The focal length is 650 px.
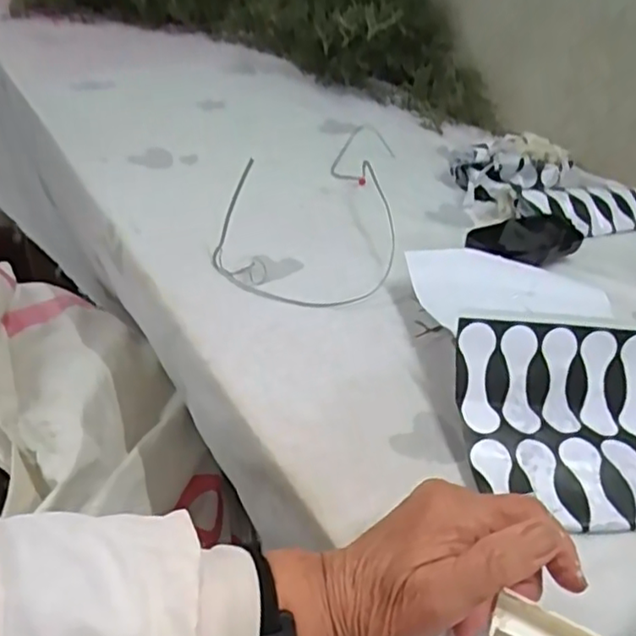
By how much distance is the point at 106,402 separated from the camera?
0.587 m

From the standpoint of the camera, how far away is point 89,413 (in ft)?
1.847

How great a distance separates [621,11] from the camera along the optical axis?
0.703 m

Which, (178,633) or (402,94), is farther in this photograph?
(402,94)

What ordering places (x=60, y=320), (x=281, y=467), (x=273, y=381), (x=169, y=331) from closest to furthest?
(x=281, y=467)
(x=273, y=381)
(x=169, y=331)
(x=60, y=320)

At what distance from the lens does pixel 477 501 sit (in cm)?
30.5

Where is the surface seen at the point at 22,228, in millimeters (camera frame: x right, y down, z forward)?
(-444, -134, 976)

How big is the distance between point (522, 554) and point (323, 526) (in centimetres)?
13.3

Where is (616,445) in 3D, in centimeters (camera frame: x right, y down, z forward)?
(19.4, 8.3, 42.2)

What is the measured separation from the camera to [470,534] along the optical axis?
290mm

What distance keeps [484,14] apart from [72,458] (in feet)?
2.700

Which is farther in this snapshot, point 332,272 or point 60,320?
point 60,320

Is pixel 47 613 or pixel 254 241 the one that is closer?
pixel 47 613

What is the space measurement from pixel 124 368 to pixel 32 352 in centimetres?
9.1

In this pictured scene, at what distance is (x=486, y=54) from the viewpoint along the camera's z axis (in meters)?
0.928

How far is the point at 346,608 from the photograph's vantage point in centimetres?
29.3

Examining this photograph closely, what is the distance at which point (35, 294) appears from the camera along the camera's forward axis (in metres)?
0.749

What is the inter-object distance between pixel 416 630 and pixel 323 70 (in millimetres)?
823

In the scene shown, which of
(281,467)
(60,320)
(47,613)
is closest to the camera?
(47,613)

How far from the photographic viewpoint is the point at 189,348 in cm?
49.2

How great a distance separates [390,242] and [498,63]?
485 mm

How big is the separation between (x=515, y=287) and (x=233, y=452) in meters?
0.252

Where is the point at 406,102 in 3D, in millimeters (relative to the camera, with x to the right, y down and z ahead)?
(124, -301, 910)
